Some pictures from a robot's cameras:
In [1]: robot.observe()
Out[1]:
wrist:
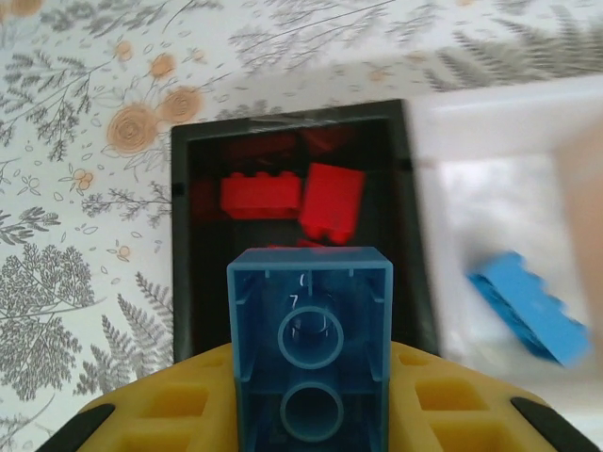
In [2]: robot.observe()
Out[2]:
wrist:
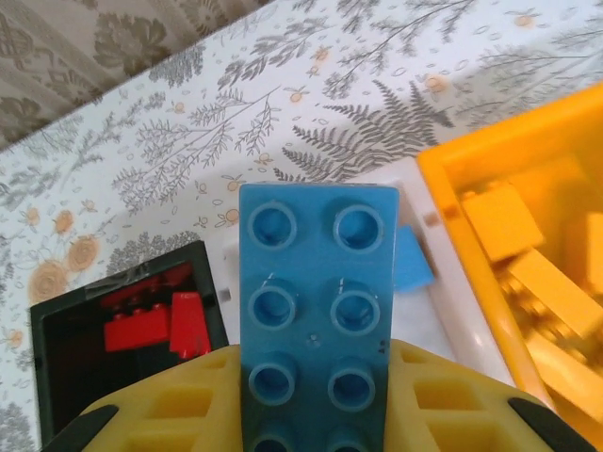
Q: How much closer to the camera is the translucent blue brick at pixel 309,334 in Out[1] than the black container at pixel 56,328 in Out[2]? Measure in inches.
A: 5.5 inches
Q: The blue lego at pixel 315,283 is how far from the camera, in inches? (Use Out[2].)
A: 2.9 inches
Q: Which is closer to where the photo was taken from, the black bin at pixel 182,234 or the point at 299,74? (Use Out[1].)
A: The black bin at pixel 182,234
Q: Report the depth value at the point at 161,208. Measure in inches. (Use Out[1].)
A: 10.4 inches
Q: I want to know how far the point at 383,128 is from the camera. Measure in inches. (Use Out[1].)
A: 7.2 inches
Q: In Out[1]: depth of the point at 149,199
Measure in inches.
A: 10.5 inches
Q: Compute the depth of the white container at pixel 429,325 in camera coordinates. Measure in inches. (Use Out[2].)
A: 9.4 inches
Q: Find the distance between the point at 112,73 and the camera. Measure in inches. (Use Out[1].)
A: 11.4 inches
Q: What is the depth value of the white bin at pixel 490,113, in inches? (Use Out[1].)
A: 7.2 inches
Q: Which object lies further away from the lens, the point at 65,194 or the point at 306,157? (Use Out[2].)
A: The point at 65,194
